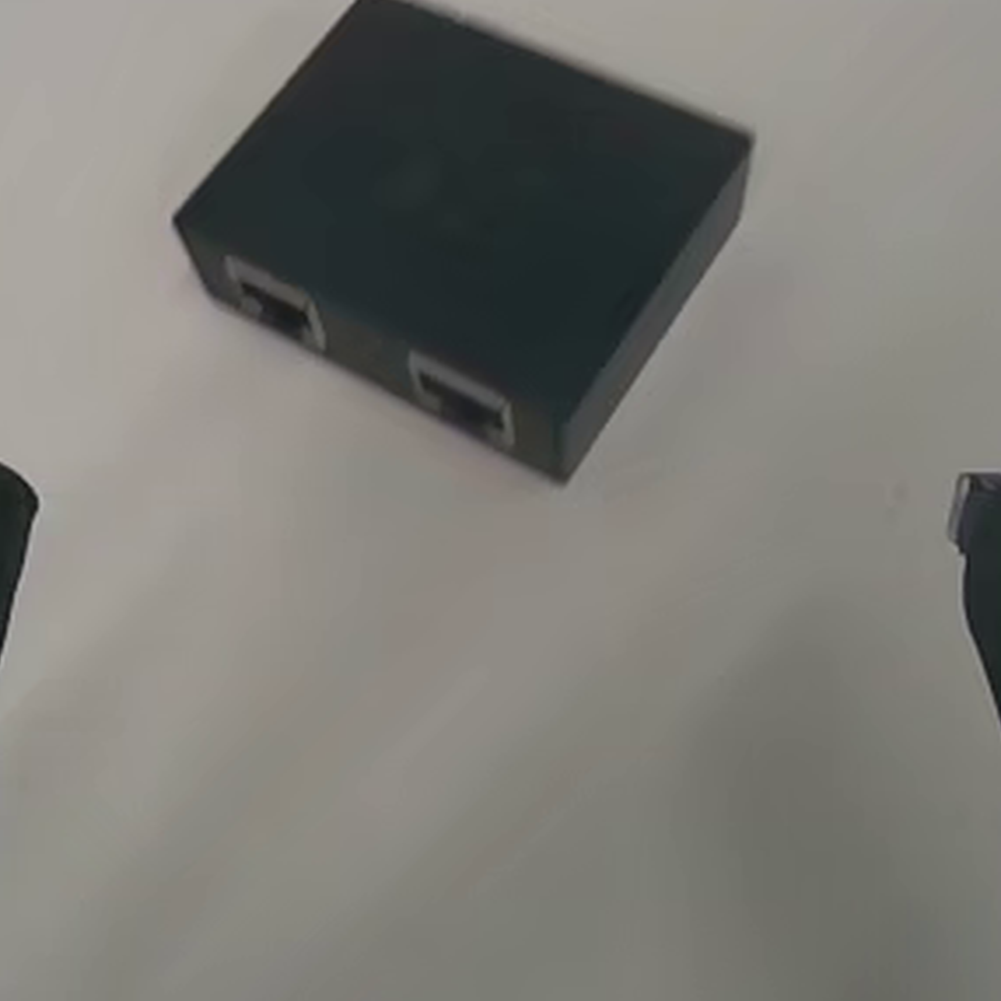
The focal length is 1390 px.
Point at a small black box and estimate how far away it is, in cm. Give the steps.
Pixel: (456, 211)
Opposite edges: (372, 378), (542, 56)
Apparent size = √((542 − 372)² + (378 − 56)²) = 364 px
Real size ≈ 4.7 cm
Depth = focal length × real size ÷ apparent size = 1390 × 4.7 ÷ 364 = 17.9 cm
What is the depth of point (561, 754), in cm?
14.8
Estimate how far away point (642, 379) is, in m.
0.173
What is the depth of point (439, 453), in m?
0.173
